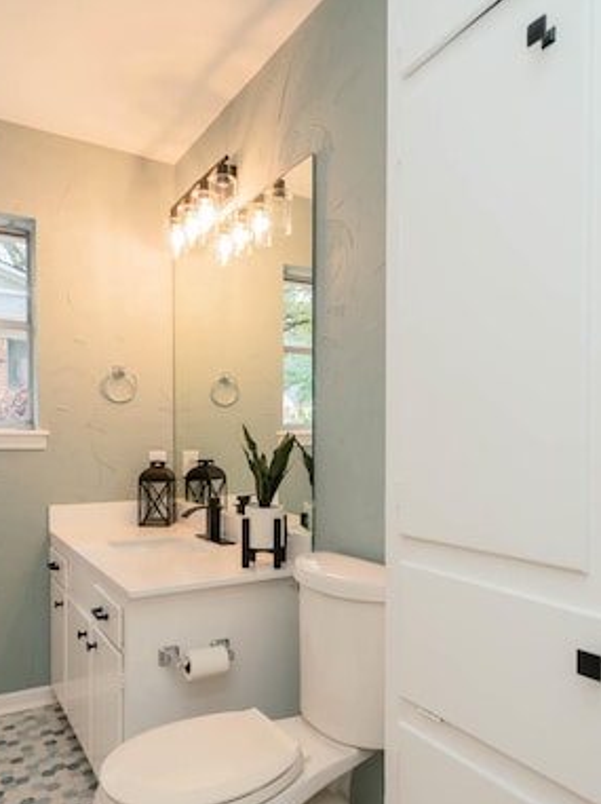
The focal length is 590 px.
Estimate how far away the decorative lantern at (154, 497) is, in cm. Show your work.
Opposite edges: (157, 460), (156, 526)
True size ≈ 30.4 cm
Apparent size = √((157 − 156)² + (526 − 460)²) = 66 px
Distance = focal length × true size / apparent size = 590 × 30.4 / 66 = 271.8 cm
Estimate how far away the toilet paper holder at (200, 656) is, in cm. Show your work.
Opposite edges: (159, 665), (234, 655)
True size ≈ 20.5 cm
Apparent size = √((234 − 159)² + (665 − 655)²) = 76 px
Distance = focal length × true size / apparent size = 590 × 20.5 / 76 = 159.1 cm
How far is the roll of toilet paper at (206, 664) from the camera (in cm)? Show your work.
Opposite edges: (180, 669), (233, 655)
True size ≈ 14.6 cm
Apparent size = √((233 − 180)² + (669 − 655)²) = 55 px
Distance = focal length × true size / apparent size = 590 × 14.6 / 55 = 156.6 cm
